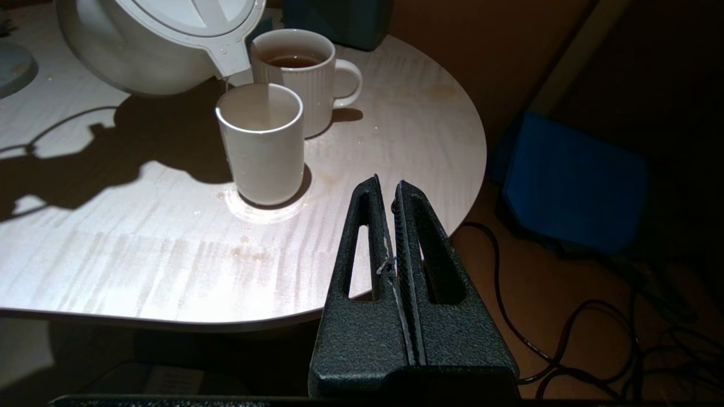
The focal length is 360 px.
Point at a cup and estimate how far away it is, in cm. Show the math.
Position in the image: (305, 48)
Edges: (268, 32), (336, 108)
Span in pixels = √((336 - 268)² + (108 - 32)²) = 102 px
Physical span ≈ 11.0 cm
Distance = focal length × physical span / span in pixels = 360 × 11.0 / 102 = 38.8 cm
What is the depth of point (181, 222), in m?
0.35
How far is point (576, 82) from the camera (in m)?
0.71
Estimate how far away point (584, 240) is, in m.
0.74
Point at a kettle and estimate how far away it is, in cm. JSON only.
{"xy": [154, 46], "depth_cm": 24.3}
